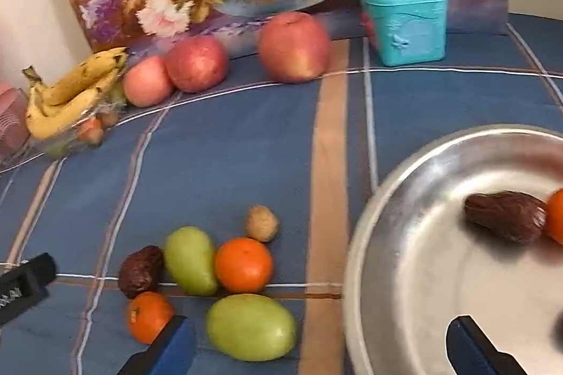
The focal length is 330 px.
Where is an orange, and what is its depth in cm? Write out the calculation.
Location: (242, 263)
Edges: (214, 265), (273, 265)
Apparent size = 273 − 214 = 59 px
True size ≈ 3.7 cm
Depth = focal length × true size / apparent size = 330 × 3.7 / 59 = 20.7 cm
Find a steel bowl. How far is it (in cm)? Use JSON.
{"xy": [422, 267], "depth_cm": 19.1}
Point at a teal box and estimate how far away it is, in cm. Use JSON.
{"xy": [405, 23], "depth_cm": 25.6}
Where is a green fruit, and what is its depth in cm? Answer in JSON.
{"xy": [247, 325], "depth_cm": 16.6}
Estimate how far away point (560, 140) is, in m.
0.181
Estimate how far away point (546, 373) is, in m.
0.141
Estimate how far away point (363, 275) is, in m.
0.168
